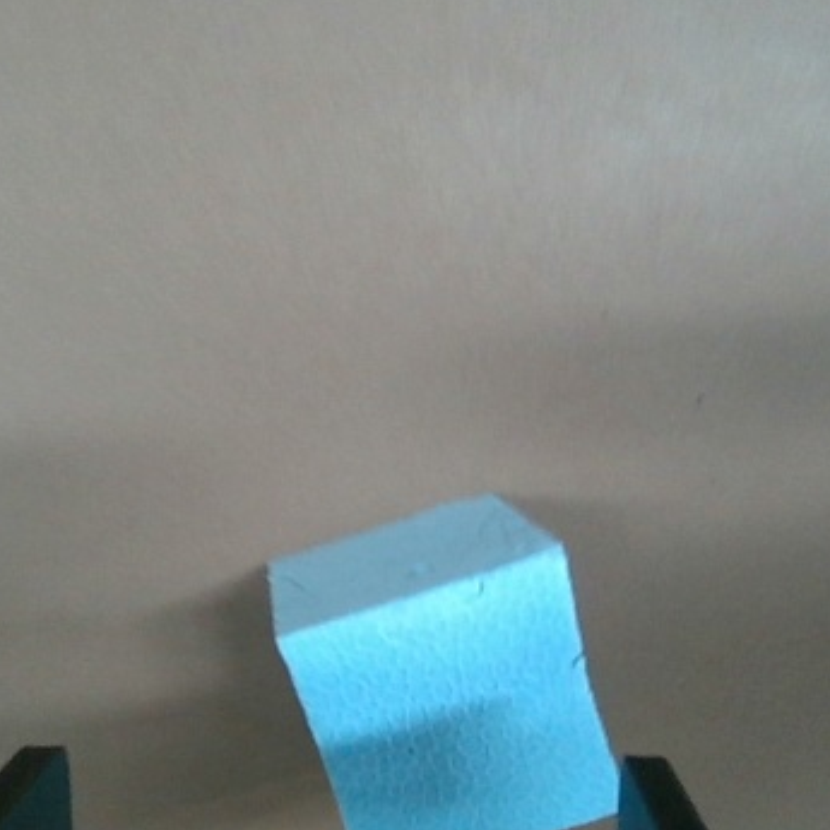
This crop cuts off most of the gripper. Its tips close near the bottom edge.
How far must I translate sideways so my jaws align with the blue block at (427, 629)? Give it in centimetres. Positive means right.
1.5

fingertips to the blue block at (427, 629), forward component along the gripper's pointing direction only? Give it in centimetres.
1.4

